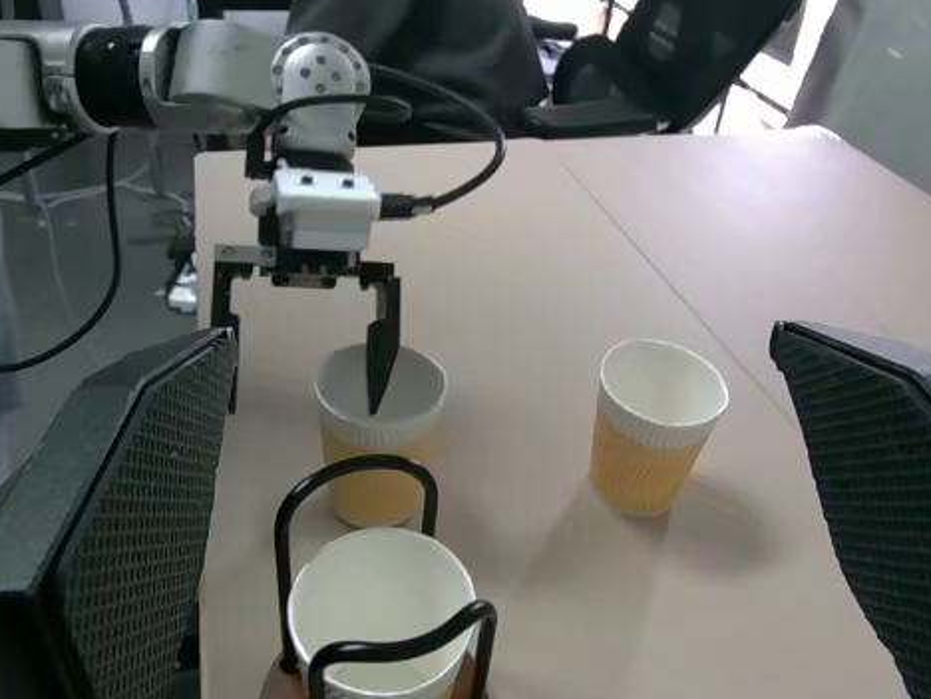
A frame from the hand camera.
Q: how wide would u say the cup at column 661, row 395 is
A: 6.0 centimeters
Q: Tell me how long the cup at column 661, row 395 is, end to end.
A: 10.0 centimeters
